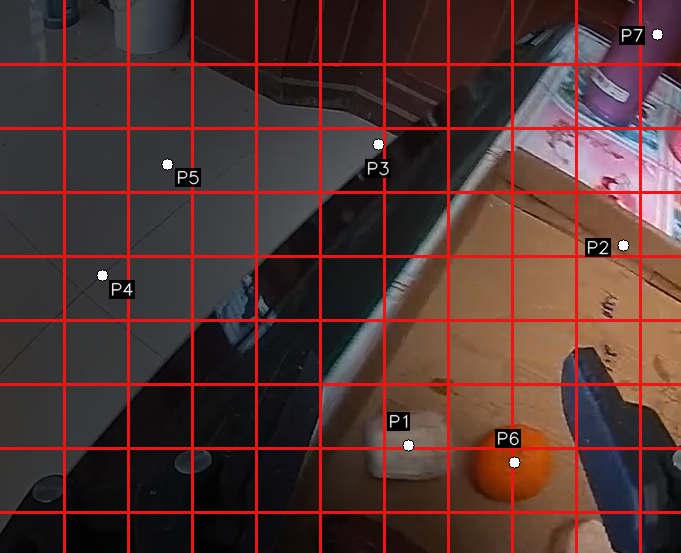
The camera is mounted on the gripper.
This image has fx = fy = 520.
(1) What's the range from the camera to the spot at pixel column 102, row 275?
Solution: 109.5cm.
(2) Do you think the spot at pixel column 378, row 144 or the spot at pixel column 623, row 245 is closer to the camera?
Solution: The spot at pixel column 623, row 245.
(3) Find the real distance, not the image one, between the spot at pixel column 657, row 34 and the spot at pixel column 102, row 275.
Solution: 112.4cm.
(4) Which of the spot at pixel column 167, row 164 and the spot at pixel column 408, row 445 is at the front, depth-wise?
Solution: The spot at pixel column 408, row 445.
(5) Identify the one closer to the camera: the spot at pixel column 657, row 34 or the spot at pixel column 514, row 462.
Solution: The spot at pixel column 514, row 462.
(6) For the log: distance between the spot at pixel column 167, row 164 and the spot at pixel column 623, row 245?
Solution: 126.4cm.
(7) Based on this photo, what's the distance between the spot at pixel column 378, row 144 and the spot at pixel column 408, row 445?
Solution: 145.6cm.
